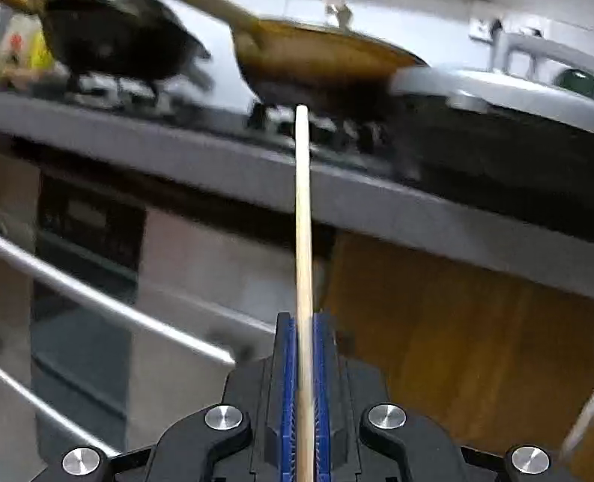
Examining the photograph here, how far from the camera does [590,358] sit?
0.343m

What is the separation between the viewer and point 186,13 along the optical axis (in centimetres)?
102.8

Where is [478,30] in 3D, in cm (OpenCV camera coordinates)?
(37.0, -42.7, 81.9)

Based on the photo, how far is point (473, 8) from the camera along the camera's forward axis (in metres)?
0.815

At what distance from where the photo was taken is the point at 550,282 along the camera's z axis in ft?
1.066

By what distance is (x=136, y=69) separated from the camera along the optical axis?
2.674ft

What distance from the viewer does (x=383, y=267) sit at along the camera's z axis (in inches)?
15.64

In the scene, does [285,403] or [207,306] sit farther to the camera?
[207,306]

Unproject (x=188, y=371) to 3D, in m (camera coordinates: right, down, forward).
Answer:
(-0.120, 0.145, 0.485)

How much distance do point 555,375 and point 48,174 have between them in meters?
0.606

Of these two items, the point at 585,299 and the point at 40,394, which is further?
the point at 40,394

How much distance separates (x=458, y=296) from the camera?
0.378 m

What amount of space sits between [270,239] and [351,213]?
0.342ft

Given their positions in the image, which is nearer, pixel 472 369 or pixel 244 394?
pixel 244 394

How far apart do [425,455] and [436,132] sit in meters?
0.302

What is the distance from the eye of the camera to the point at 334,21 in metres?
0.668

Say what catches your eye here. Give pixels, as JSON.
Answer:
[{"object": "wooden chopstick", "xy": [302, 230]}]

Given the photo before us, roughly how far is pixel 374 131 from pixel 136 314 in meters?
0.423
